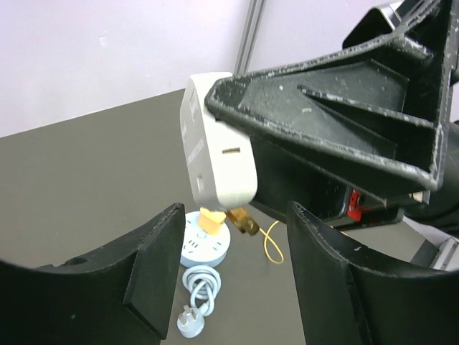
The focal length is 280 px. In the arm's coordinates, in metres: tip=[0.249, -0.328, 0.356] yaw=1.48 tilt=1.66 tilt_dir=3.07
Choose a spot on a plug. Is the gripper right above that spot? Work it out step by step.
Plug: at (190, 323)
Where the gripper would land: (234, 209)
Gap right in the picture: about 0.002 m
Gap up in the picture: about 0.036 m (measured parallel to the ground, though from here the point appears below the landing spot)
Picture right, in the arm's axes = (cos(yaw), sin(yaw)) = (cos(1.48), sin(1.48)) = (0.091, 0.996)
Picture up, in the arm's axes = (-sin(yaw), cos(yaw)) = (-0.996, 0.091)
Move = gap right * picture right + gap up * picture up = 0.002 * (0.091, 0.996) + 0.036 * (-0.996, 0.091) = (-0.036, 0.005) m
Target = tip + move = (0.249, -0.328) + (-0.036, 0.005) = (0.213, -0.323) m
Length of the move = sqrt((-0.036)^2 + 0.005^2) = 0.036 m
Lined up (within 0.02 m)? 0.036 >= 0.02, so no
